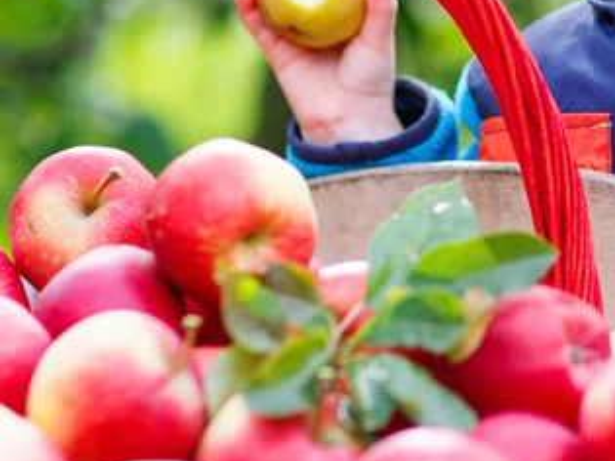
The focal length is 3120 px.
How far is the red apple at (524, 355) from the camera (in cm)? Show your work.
Edge pixels: (587, 304), (481, 416)
Real size ~ 5.6 cm
Size in pixels = sqrt((587 - 481)**2 + (416 - 304)**2) = 154 px
Depth = focal length * real size / size in pixels = 3120 * 5.6 / 154 = 113.5 cm
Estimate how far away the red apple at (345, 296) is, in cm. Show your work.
Edge pixels: (349, 261), (350, 332)
Real size ~ 2.6 cm
Size in pixels = sqrt((350 - 349)**2 + (332 - 261)**2) = 71 px
Depth = focal length * real size / size in pixels = 3120 * 2.6 / 71 = 114.3 cm
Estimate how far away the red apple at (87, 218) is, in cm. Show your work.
Edge pixels: (8, 217), (145, 217)
Real size ~ 5.6 cm
Size in pixels = 145 - 8 = 137 px
Depth = focal length * real size / size in pixels = 3120 * 5.6 / 137 = 127.5 cm
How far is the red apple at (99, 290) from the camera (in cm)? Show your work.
Edge pixels: (32, 310), (179, 301)
Real size ~ 5.6 cm
Size in pixels = sqrt((179 - 32)**2 + (310 - 301)**2) = 147 px
Depth = focal length * real size / size in pixels = 3120 * 5.6 / 147 = 118.9 cm
